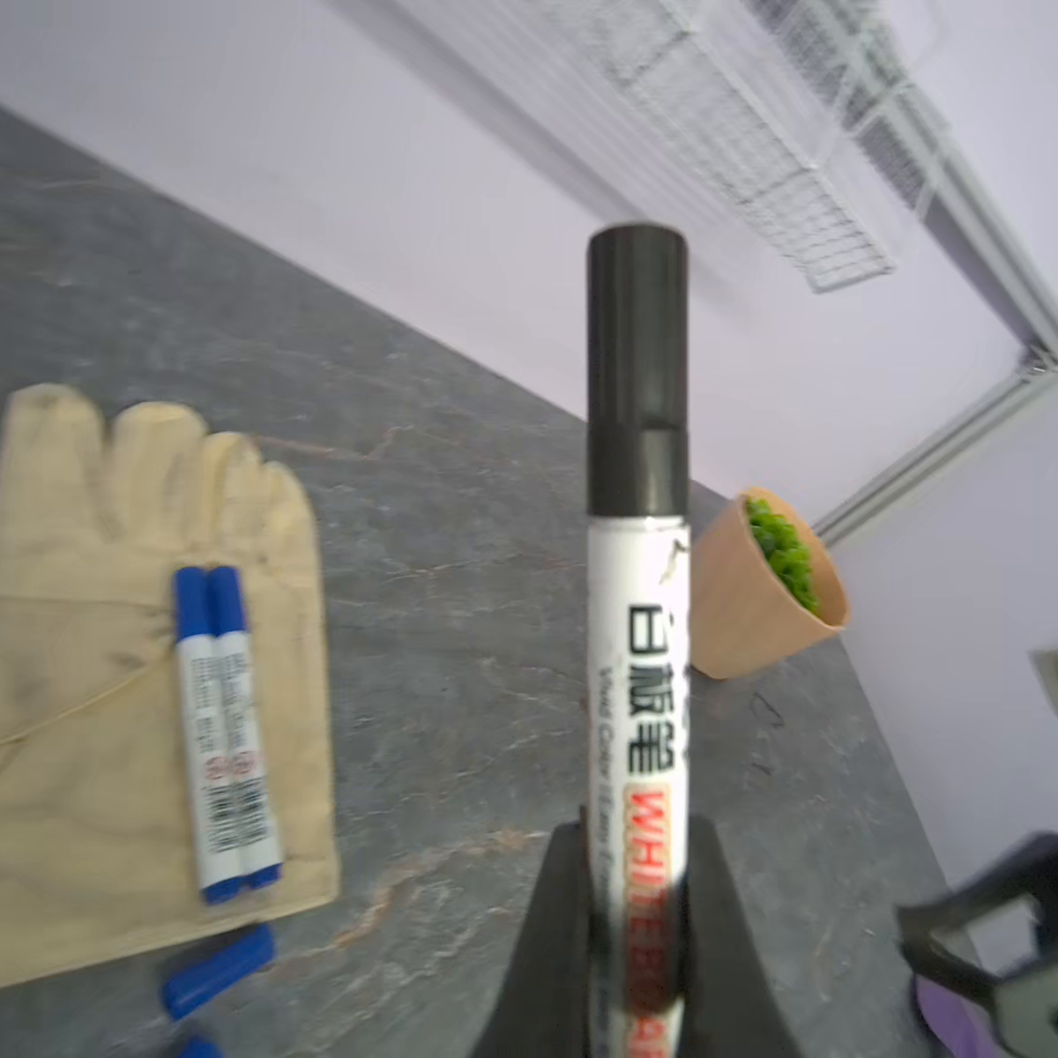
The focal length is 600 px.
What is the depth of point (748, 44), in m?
0.449
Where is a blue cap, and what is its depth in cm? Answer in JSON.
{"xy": [198, 982], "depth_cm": 21.2}
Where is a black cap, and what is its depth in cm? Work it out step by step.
Position in the image: (639, 258)
Opposite edges: (589, 370), (686, 370)
Size in pixels = 686 - 589 = 97 px
Actual size ≈ 1.2 cm
Distance from the camera = focal length * actual size / size in pixels = 600 * 1.2 / 97 = 7.4 cm
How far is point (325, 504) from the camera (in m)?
0.375
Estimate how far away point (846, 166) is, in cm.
52.4
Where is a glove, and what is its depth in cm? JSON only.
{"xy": [40, 861], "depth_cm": 20.6}
